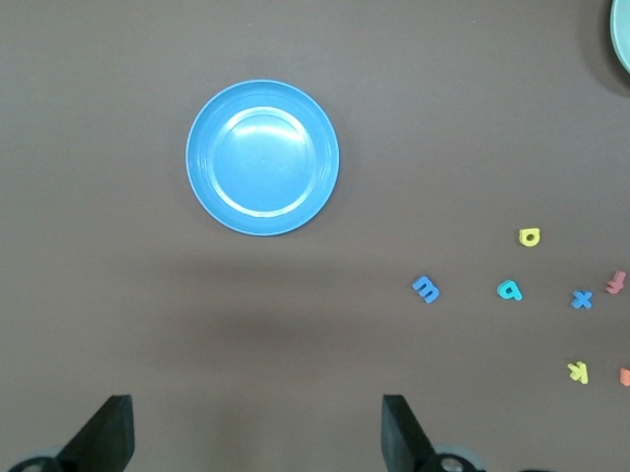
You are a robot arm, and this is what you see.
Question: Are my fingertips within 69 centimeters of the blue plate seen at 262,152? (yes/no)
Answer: yes

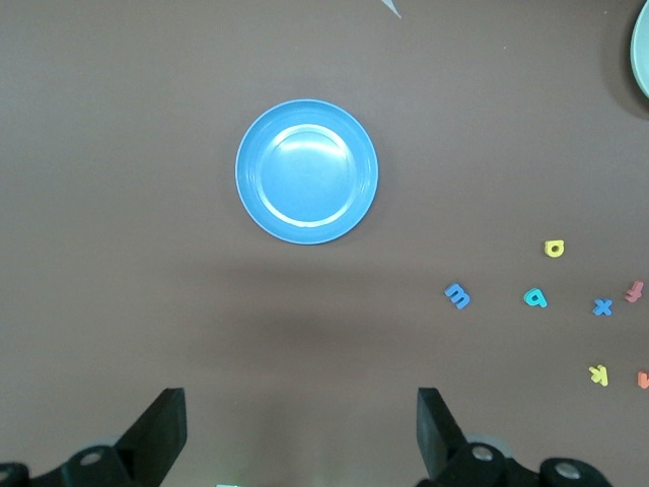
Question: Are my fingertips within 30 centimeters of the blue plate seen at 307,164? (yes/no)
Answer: no

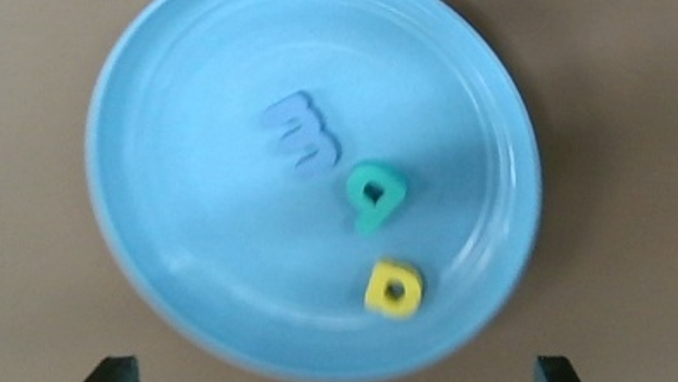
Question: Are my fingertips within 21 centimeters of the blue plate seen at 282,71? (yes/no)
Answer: yes

